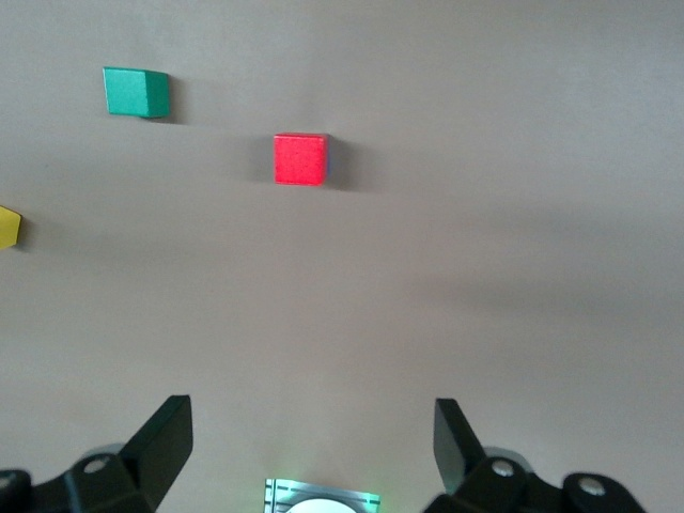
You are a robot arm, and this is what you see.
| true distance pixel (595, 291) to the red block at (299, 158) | 42 centimetres |
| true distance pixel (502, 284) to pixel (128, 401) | 61 centimetres |
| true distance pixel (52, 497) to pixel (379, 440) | 62 centimetres |
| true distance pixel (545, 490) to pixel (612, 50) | 51 centimetres |
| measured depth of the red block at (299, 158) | 44 centimetres |
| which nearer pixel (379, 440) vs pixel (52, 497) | Pixel (52, 497) |
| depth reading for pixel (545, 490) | 10 centimetres |
